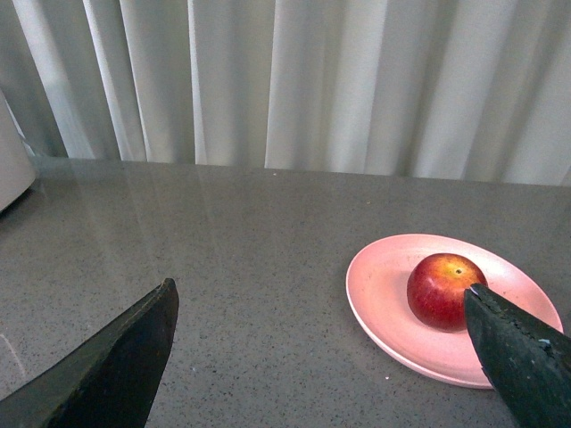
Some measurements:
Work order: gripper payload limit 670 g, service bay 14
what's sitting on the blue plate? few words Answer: Plate's pink; a round red fruit
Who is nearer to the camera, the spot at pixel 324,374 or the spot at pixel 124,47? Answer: The spot at pixel 324,374.
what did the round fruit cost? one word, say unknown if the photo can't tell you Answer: Unknown
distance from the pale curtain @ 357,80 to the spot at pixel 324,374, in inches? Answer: 19.8 in.
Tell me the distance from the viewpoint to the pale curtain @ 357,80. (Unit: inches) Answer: 25.0 in.
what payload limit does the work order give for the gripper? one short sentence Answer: The gripper payload limit is 670 g.
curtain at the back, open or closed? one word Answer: Closed
